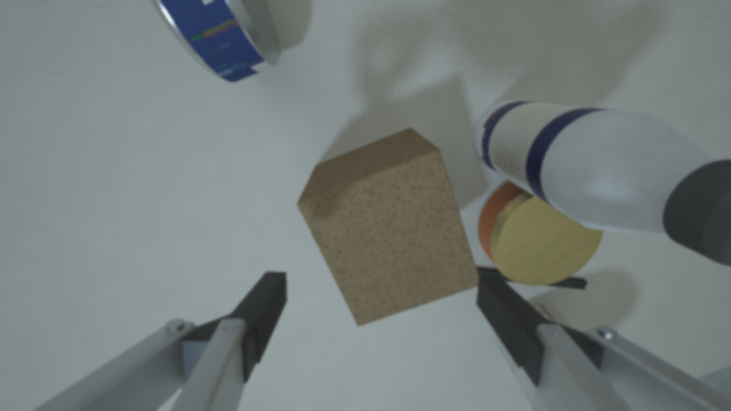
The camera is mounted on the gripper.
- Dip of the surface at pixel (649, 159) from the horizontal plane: 68 deg
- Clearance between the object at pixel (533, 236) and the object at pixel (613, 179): 0.8 cm
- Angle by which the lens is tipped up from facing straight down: 21 deg
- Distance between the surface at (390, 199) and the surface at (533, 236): 13.4 cm
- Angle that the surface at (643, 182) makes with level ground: 68 deg
